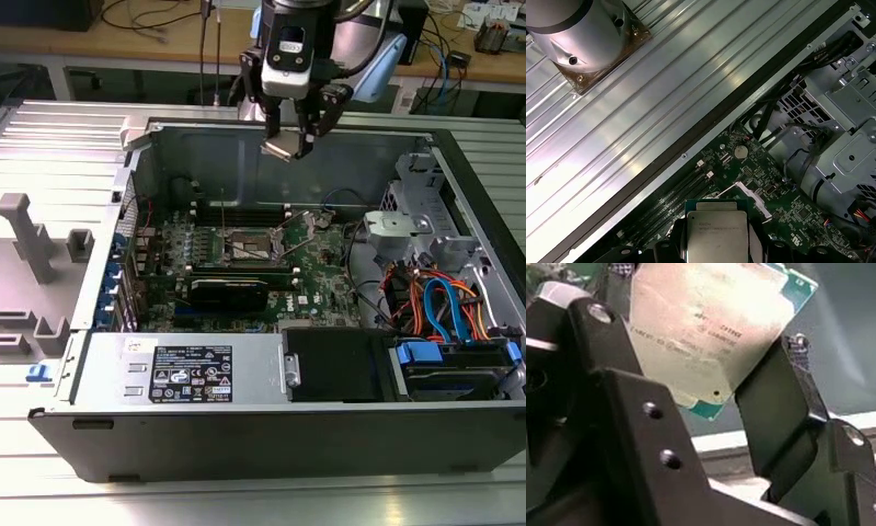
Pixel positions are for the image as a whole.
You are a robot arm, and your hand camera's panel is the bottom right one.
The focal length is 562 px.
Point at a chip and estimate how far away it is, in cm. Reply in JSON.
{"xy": [707, 327], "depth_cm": 14.8}
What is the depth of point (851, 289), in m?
0.273
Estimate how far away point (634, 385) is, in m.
0.094
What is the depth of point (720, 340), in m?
0.149
